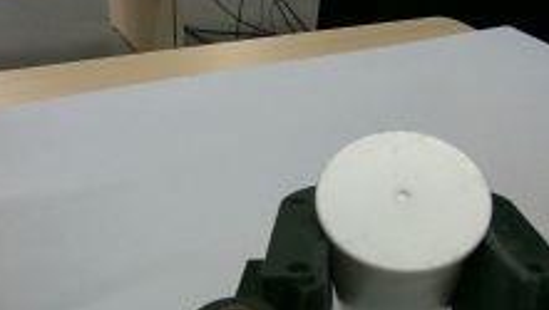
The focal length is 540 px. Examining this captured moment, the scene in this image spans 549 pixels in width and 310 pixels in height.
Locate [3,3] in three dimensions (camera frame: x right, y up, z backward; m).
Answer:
(-1.056, 0.593, -2.332)

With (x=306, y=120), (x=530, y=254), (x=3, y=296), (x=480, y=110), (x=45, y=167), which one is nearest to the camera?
(x=530, y=254)

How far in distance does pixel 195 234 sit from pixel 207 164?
6.6 centimetres

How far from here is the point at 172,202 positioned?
12.40 inches

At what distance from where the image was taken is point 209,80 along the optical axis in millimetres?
441

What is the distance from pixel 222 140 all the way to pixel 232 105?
4.8 centimetres

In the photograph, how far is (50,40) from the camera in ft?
6.831

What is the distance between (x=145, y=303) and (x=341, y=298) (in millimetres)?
176

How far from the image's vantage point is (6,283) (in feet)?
0.845

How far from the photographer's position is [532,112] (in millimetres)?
442

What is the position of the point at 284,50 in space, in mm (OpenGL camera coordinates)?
(12, 104, -555)

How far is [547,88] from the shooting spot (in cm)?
48.6

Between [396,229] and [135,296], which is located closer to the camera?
[396,229]

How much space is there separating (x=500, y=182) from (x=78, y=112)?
293mm

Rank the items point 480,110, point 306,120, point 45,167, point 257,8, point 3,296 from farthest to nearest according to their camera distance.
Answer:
point 257,8, point 480,110, point 306,120, point 45,167, point 3,296

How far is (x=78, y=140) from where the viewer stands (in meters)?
0.360

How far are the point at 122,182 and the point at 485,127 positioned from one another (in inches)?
10.74

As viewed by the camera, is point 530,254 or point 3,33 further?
point 3,33

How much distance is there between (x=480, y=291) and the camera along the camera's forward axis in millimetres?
83

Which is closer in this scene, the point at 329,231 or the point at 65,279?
the point at 329,231

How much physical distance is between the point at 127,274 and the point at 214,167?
0.100 m

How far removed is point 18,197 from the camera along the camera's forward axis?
1.017 feet

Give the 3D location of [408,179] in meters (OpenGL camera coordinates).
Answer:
(0.023, -0.004, -0.090)
